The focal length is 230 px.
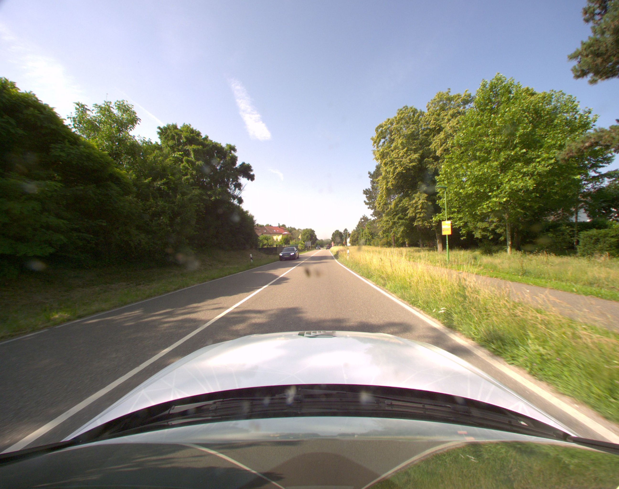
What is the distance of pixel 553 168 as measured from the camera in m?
14.7

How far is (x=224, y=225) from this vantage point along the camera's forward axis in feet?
80.9

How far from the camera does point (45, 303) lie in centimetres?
758

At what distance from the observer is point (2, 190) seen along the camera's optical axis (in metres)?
6.67

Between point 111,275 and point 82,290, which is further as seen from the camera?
point 111,275

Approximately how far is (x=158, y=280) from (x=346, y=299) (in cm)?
984

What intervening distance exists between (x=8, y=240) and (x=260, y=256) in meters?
25.0

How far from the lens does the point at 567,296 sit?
6159mm

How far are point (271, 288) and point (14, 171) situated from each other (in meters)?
9.46

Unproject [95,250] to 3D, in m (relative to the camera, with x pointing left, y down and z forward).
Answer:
(10.33, 0.34, 10.97)

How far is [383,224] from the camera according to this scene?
29.1m

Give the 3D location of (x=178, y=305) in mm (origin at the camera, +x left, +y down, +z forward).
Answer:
(3744, 1712, 6393)

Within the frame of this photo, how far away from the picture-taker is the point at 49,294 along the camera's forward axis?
26.5 ft

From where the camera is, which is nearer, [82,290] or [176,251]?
[82,290]

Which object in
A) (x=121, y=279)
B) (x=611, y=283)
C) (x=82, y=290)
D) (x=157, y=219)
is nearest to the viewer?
(x=611, y=283)

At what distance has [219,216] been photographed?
24703 millimetres

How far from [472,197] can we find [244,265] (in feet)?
62.3

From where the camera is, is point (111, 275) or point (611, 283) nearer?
point (611, 283)

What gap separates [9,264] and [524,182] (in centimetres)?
2343

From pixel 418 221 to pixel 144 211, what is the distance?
24.9 metres

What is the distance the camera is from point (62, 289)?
8649 mm

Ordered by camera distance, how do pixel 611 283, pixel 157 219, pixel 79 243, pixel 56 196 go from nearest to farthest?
pixel 611 283
pixel 56 196
pixel 79 243
pixel 157 219

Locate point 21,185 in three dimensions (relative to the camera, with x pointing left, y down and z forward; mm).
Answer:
(8870, -1726, 7025)
